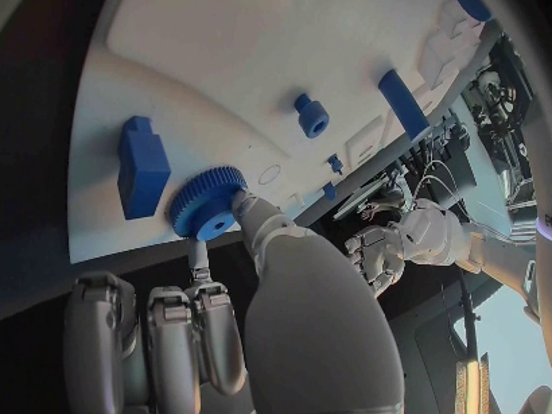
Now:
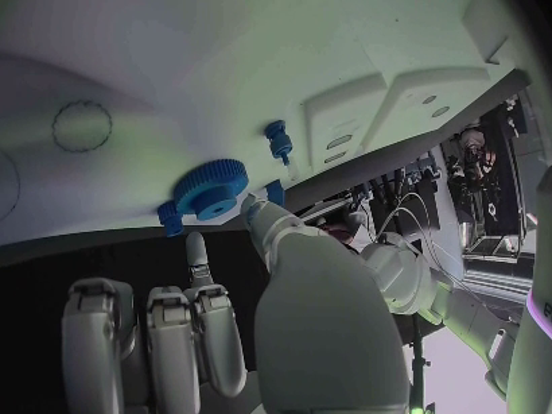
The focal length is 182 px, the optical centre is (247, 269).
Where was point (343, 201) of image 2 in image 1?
[380, 182]
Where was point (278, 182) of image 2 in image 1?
[330, 183]
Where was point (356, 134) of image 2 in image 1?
[374, 143]
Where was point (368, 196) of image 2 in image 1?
[402, 170]
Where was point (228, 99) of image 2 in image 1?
[316, 154]
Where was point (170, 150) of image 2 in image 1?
[288, 179]
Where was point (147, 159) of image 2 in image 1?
[277, 185]
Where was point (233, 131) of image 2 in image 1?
[314, 165]
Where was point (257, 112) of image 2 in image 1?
[325, 154]
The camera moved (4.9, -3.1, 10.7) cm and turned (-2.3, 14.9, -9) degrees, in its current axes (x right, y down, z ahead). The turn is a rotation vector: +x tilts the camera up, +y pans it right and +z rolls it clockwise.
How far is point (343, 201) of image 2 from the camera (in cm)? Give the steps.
Match in image 1: (380, 182)
Lens distortion: too large to triangulate
Estimated depth ≈ 138.8 cm
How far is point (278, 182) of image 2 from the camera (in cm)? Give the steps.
Match in image 1: (330, 183)
Lens distortion: too large to triangulate
Estimated depth ≈ 20.2 cm
